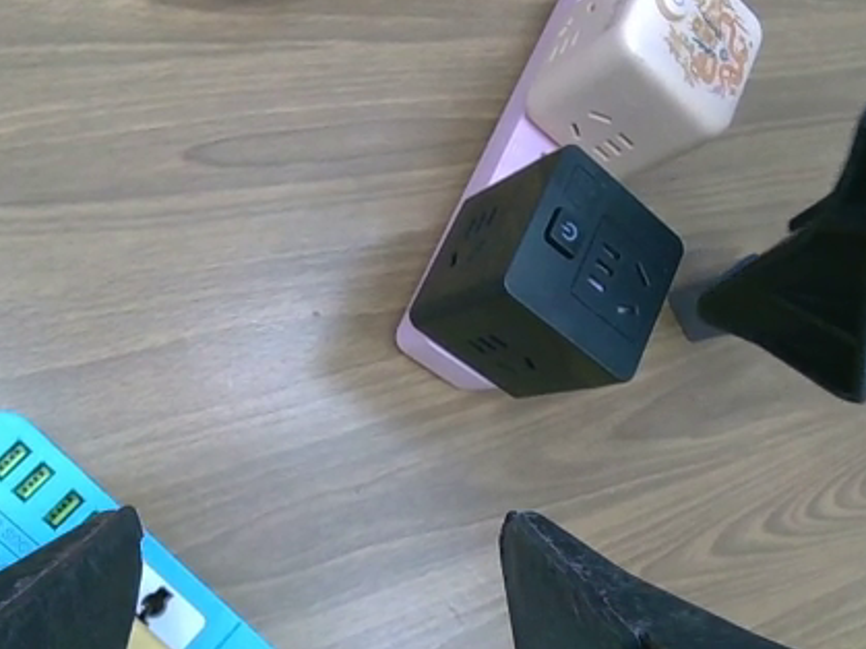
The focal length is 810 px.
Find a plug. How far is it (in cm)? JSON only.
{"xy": [643, 75], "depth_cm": 27.2}
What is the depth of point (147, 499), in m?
0.287
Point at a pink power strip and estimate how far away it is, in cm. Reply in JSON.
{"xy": [519, 141], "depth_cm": 31.7}
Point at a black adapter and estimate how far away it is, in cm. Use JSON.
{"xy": [546, 282], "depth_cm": 24.7}
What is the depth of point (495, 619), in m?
0.334
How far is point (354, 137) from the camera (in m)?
0.326
